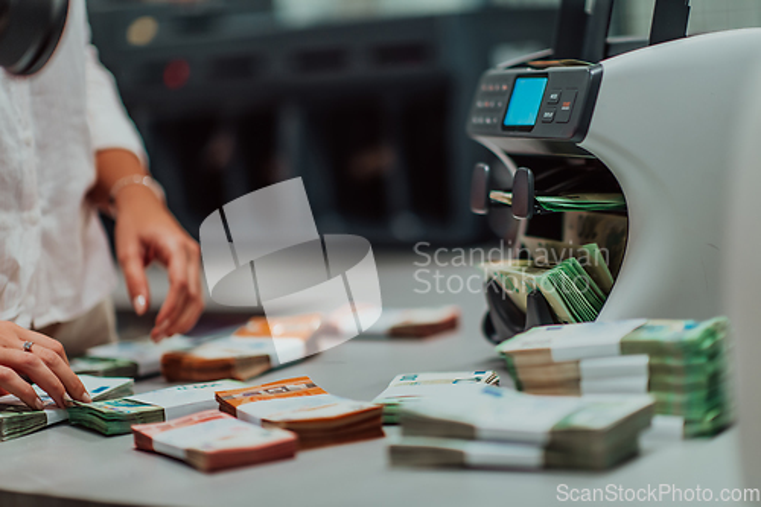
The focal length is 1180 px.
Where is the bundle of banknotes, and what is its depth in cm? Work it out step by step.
Pixel: (521, 428)
Edge pixels: (402, 431), (649, 425)
Size in pixels = sqrt((649 - 402)^2 + (431 - 425)^2) = 247 px
Physical size: about 15.1 cm
Depth = focal length * physical size / size in pixels = 1180 * 15.1 / 247 = 72.1 cm
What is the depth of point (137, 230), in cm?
105.8
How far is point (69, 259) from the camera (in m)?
1.037
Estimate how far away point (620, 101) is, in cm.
83.5
